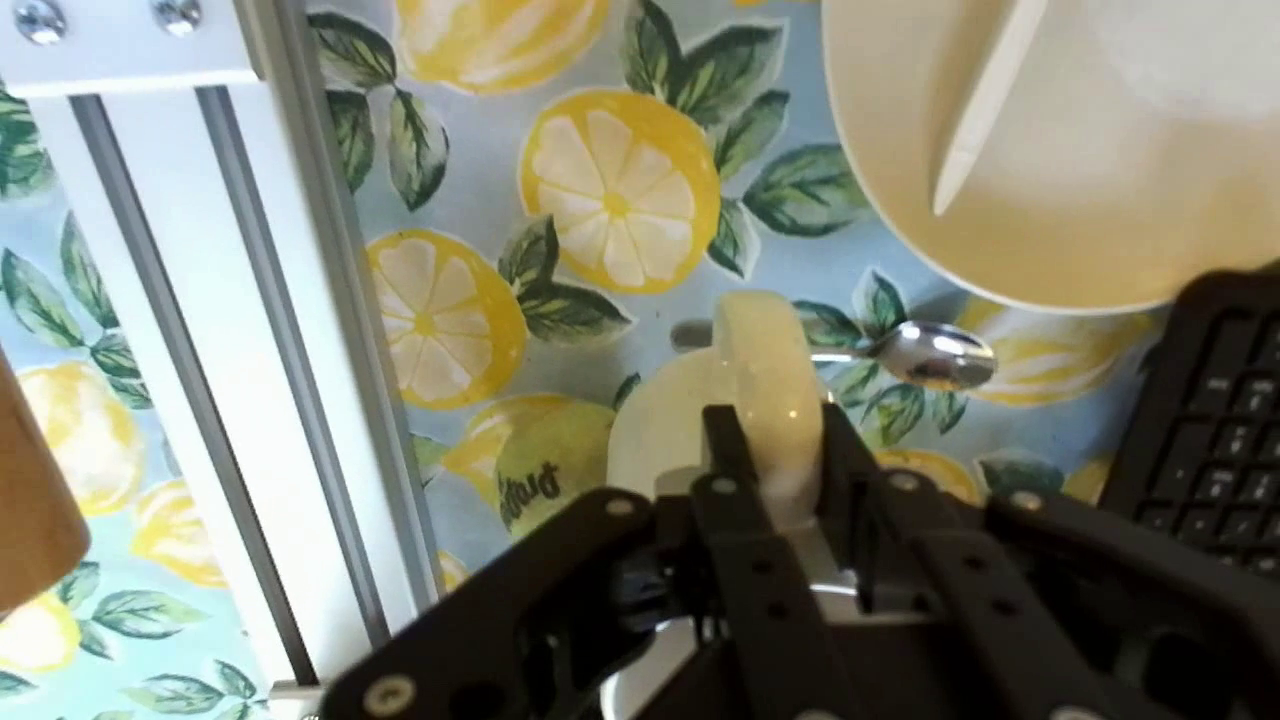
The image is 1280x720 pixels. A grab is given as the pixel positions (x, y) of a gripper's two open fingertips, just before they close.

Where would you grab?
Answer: [[856, 287], [1014, 399]]

